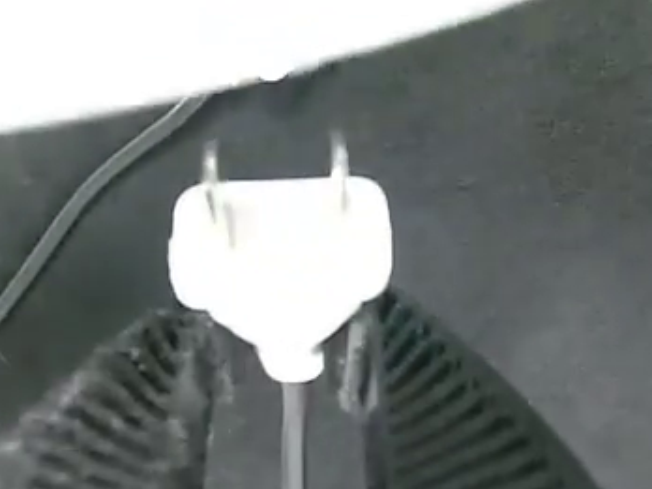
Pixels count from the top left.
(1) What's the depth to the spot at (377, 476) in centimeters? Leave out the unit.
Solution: 9.8
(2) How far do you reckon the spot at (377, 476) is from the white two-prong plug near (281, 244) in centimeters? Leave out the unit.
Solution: 3.7
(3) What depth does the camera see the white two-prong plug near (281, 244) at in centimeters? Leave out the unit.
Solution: 12.2
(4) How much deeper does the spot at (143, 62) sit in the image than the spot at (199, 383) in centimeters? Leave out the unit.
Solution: 10.2
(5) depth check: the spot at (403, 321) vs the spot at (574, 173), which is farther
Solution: spot at (574, 173)
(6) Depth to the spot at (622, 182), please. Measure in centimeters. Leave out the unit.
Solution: 22.2
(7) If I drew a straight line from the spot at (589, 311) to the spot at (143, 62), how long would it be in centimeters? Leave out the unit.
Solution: 13.7
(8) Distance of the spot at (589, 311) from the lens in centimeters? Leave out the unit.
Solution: 23.6
